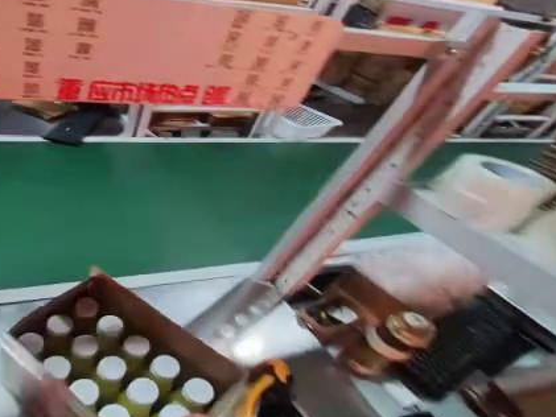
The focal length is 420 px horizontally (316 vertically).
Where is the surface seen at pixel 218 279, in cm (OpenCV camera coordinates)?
(-15.7, 23.9, 111.1)

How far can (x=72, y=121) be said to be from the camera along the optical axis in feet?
5.297

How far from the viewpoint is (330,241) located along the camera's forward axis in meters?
0.998

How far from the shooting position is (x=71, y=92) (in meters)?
0.408

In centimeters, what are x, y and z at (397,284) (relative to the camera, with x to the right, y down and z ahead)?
(24.6, 22.6, 115.0)

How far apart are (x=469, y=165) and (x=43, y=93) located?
2.203 ft

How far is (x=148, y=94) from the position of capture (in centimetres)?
46.3

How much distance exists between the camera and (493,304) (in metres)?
1.471

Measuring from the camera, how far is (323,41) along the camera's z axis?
532mm

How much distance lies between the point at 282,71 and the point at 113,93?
0.728 feet

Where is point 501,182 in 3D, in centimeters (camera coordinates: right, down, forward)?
(31.2, -5.9, 79.0)

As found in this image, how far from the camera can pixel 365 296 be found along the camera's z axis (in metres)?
1.200

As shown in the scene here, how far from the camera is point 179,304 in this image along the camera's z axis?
1.035m

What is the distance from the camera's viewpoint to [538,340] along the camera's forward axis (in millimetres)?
1507
